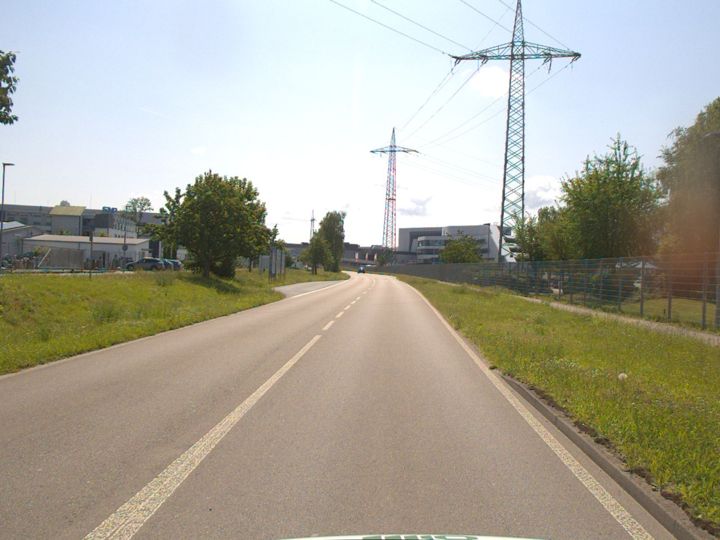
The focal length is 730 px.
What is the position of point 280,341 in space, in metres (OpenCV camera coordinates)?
(-1.65, 1.42, 15.12)

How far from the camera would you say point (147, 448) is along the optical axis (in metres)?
6.29

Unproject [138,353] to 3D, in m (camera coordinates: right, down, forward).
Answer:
(-3.91, 1.41, 12.99)

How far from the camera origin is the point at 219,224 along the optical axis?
39182mm

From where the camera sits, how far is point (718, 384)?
8960 millimetres

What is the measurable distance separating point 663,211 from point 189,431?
104 ft

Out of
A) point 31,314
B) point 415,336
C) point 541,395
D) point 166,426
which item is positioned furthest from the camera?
point 31,314

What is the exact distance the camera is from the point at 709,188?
3023 cm

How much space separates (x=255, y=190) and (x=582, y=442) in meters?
48.4

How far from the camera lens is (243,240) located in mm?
39702

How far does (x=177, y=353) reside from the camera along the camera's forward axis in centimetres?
1310

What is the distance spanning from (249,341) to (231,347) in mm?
1015

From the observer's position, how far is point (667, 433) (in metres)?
6.09

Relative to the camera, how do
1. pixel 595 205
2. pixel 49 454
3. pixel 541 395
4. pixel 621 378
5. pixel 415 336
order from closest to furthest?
pixel 49 454 → pixel 541 395 → pixel 621 378 → pixel 415 336 → pixel 595 205

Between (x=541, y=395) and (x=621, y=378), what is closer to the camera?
(x=541, y=395)

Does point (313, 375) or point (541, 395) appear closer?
point (541, 395)

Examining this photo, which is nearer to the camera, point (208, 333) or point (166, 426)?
point (166, 426)

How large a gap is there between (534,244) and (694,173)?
18.4 meters

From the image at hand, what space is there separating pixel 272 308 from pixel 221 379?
17694 millimetres

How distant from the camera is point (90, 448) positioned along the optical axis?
20.3ft

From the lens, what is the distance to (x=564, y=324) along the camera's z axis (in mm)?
20496

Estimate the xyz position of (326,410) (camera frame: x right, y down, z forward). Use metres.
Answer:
(-0.36, 1.45, 7.88)

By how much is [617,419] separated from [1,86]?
13935 mm
